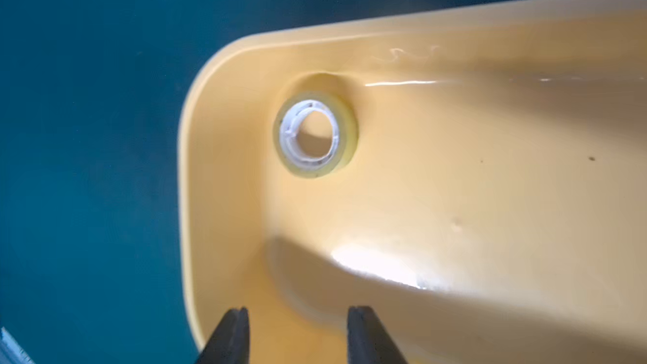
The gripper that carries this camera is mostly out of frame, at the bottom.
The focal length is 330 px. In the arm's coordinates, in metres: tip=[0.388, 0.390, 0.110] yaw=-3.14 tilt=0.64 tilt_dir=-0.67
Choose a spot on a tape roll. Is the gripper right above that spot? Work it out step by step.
Tape roll: pixel (312, 103)
Spot straight below the gripper: (378, 240)
Gap right in the image ≈ -0.029 m
Gap up in the image ≈ 0.067 m
Image right, in the arm's axes = (cos(yaw), sin(yaw)) = (cos(-3.14), sin(-3.14)) = (-1.000, -0.002)
Image up, in the arm's axes = (-sin(yaw), cos(yaw)) = (0.002, -1.000)
Move = gap right × image right + gap up × image up = -0.029 × (-1.000, -0.002) + 0.067 × (0.002, -1.000) = (0.029, -0.067) m
Target = tip + move = (0.388, 0.390) + (0.029, -0.067) = (0.417, 0.323) m
Distance to move = √(0.029² + (-0.067)²) = 0.073 m
Lined up (within 0.02 m)? 0.073 ≥ 0.02, so no
